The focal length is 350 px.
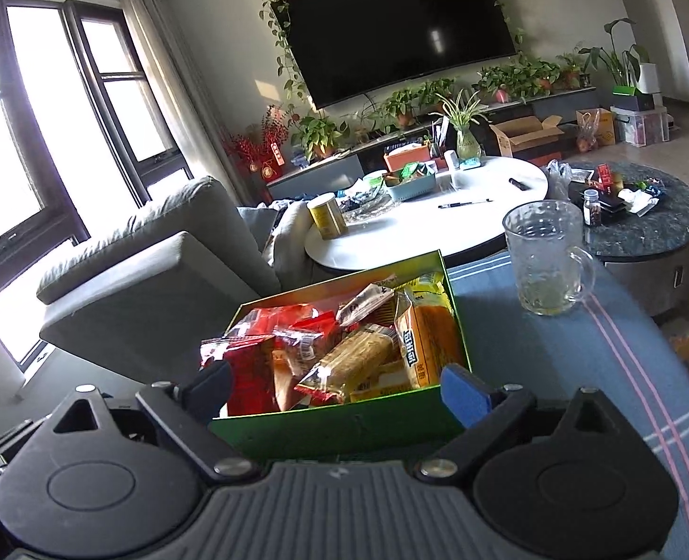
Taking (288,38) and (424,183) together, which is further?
(288,38)

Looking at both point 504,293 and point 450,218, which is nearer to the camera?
point 504,293

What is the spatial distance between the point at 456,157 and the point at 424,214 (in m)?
0.37

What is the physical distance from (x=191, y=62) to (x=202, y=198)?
223.7 centimetres

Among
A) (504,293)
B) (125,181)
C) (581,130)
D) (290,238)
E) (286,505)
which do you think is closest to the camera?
(286,505)

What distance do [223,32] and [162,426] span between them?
9.235 ft

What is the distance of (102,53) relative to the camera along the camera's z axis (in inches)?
58.44

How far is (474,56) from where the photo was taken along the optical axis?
2032 mm

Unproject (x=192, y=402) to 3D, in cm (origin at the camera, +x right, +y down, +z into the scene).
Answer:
(-4.5, 3.7, 9.3)

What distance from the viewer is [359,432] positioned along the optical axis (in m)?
0.26

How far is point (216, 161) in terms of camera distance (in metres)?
2.18

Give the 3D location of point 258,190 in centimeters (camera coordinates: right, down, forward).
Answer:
(-61.9, -64.6, 244.1)

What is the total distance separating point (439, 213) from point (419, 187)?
0.584 ft

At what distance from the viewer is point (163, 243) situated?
560mm

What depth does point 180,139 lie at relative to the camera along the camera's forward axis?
2.03 meters

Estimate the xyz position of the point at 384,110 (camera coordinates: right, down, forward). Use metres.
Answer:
(0.279, -1.163, 2.209)

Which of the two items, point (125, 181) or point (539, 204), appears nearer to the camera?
point (539, 204)

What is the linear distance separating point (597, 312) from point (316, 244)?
0.83 metres

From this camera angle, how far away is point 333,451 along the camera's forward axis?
0.28m

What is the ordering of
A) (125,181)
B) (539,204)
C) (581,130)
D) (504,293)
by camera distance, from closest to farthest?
(539,204), (504,293), (125,181), (581,130)

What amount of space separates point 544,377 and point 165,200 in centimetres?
67.2

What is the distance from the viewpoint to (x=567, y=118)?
1985 millimetres

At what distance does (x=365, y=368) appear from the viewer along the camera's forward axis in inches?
10.95
